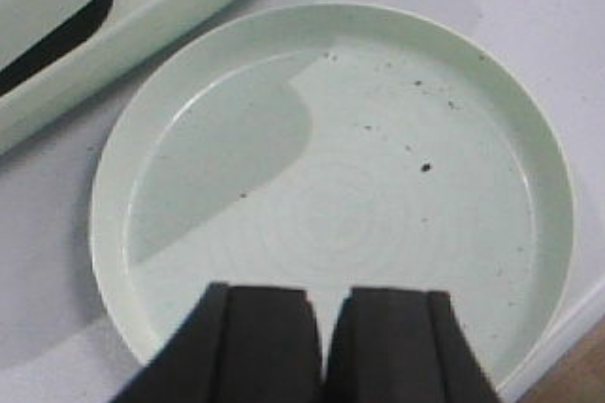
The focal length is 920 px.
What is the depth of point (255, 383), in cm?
9.3
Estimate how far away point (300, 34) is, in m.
0.401
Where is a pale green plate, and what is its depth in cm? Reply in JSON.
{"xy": [325, 149], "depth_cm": 38.2}
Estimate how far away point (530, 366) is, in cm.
34.5
